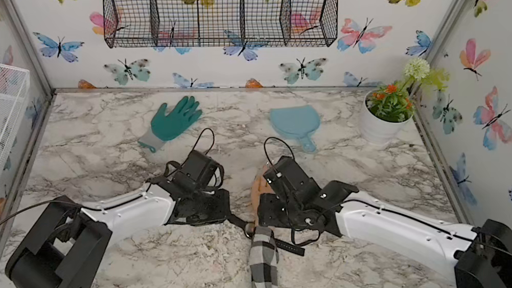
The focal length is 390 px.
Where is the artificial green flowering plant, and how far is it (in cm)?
(384, 102), 97.4 cm
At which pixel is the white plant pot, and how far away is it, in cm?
(387, 117), 103.1 cm
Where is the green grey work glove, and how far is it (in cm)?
(165, 127), 113.5 cm
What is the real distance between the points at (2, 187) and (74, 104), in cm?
31.8
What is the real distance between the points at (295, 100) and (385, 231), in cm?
71.3
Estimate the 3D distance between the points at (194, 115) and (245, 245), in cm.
42.6
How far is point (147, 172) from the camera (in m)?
1.041
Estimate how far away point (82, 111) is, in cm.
118.6
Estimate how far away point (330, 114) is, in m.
1.175
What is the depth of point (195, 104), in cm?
118.1
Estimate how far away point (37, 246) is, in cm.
48.3
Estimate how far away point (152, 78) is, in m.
1.247
